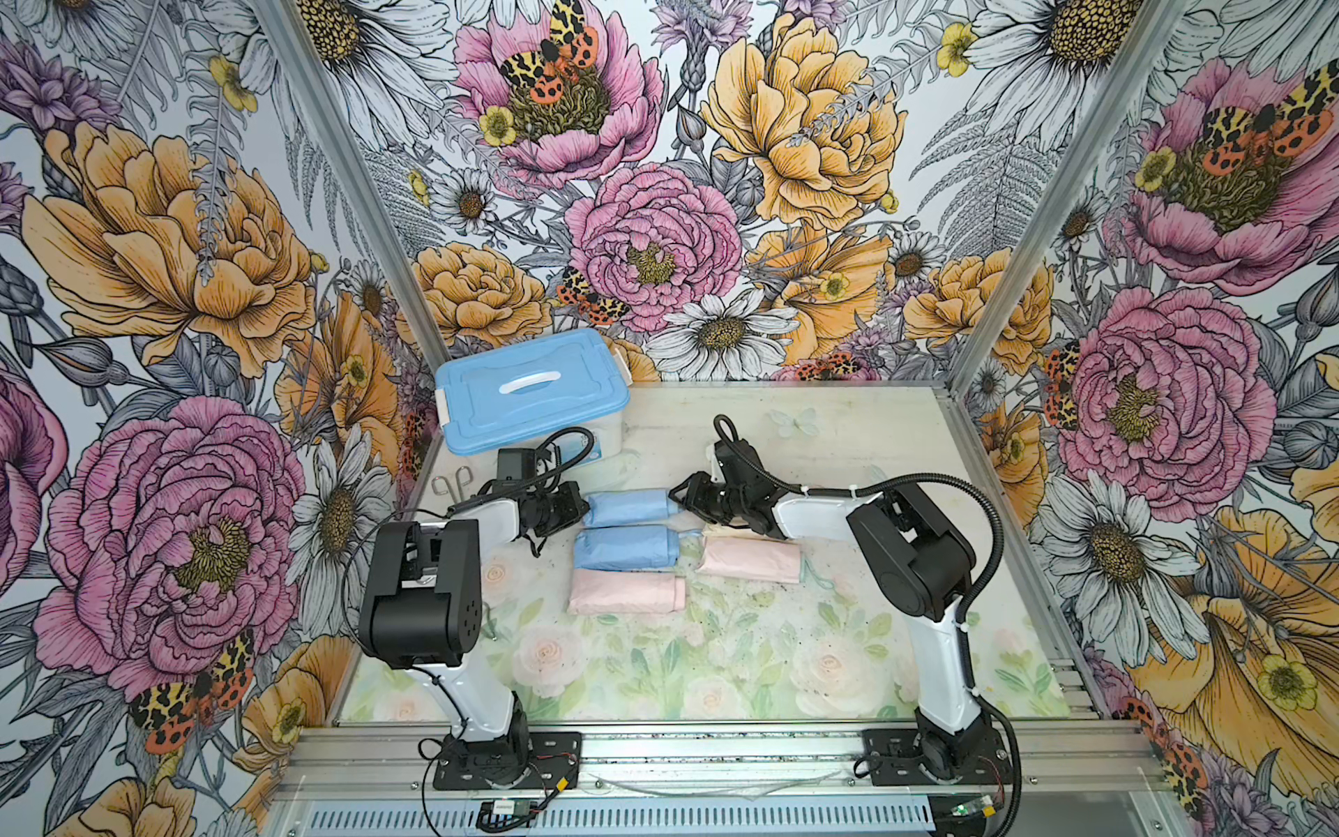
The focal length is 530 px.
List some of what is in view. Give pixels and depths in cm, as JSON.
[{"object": "metal wire tongs", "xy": [462, 466], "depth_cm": 107.9}]
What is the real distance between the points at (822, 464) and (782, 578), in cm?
30.0
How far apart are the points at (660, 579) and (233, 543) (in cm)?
58.3
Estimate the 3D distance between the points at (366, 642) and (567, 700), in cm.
41.0
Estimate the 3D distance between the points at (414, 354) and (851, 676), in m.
1.036
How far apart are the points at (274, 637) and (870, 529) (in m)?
0.803
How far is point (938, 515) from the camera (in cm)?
58.7
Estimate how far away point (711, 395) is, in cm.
124.7
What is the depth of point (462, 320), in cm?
114.1
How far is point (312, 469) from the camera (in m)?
0.810
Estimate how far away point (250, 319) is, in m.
0.689
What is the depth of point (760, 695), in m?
0.816
